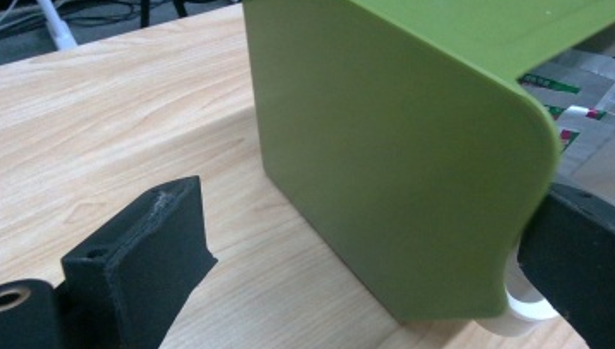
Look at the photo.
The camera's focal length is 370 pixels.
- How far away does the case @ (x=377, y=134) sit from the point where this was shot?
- 12.0 cm
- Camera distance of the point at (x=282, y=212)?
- 21.2 cm
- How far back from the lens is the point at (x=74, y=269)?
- 6.2 cm
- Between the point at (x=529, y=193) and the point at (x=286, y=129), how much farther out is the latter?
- 9.9 cm
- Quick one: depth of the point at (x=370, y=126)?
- 12.1 cm
